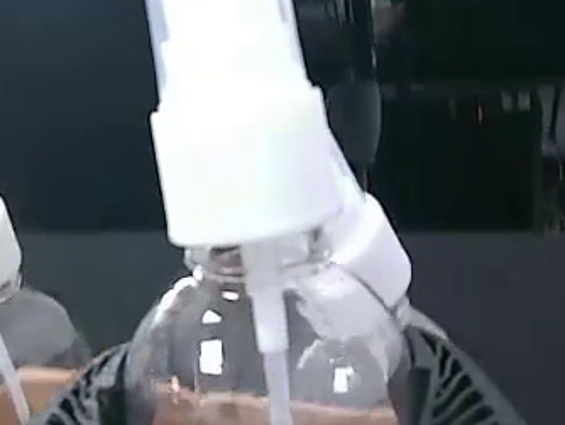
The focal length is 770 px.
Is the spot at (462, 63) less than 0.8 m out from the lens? Nope.
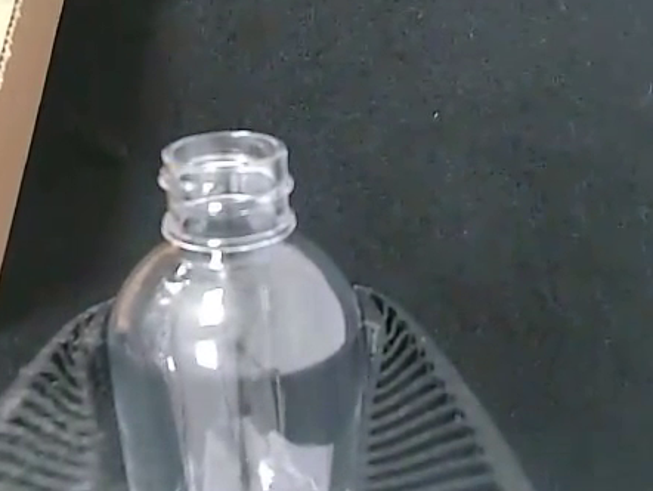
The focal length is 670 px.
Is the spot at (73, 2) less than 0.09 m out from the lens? Nope.
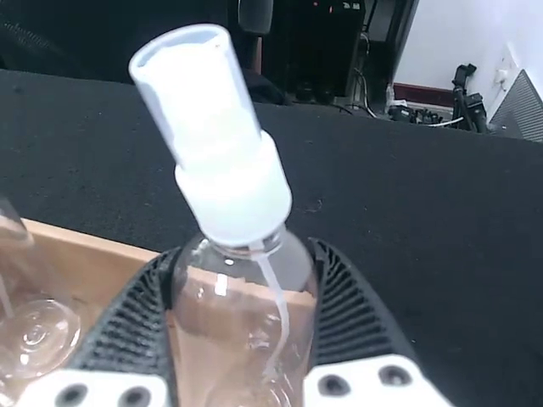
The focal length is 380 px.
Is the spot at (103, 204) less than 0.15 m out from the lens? Nope.
